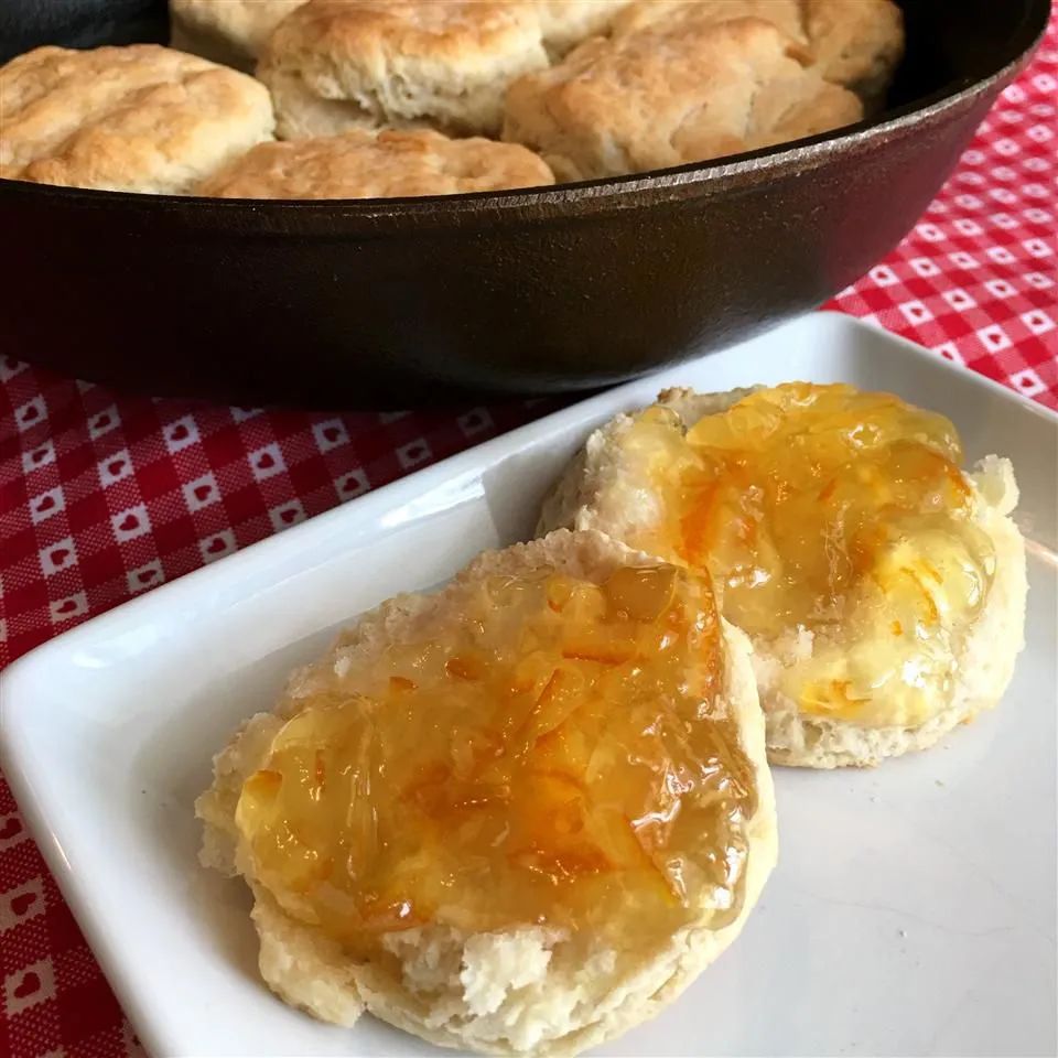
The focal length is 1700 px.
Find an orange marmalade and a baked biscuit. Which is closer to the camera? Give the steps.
Orange marmalade: pixel (514, 767), depth ≈ 22.2 cm
Baked biscuit: pixel (824, 556), depth ≈ 25.9 cm
Comparison: 22.2 < 25.9
Closer to the camera: orange marmalade
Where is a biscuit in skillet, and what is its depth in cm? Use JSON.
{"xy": [377, 165], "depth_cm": 28.7}
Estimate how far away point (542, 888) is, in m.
0.22
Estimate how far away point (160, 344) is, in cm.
27.4
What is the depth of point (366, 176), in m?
0.28
